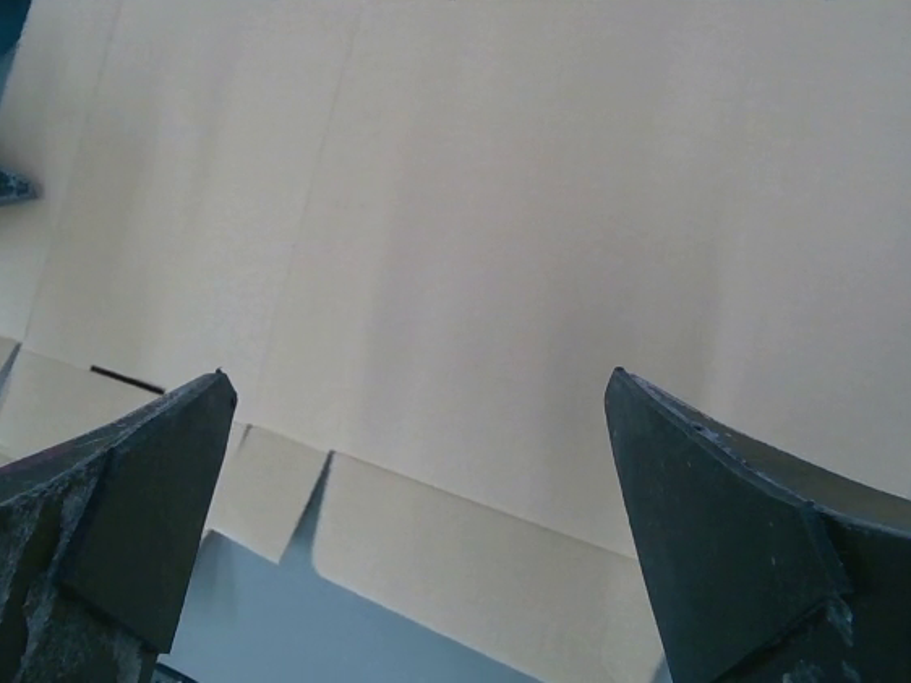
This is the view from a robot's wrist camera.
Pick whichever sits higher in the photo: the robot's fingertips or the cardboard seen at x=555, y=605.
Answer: the robot's fingertips
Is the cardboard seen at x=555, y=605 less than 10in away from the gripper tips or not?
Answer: yes
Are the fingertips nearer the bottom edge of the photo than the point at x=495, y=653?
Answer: no
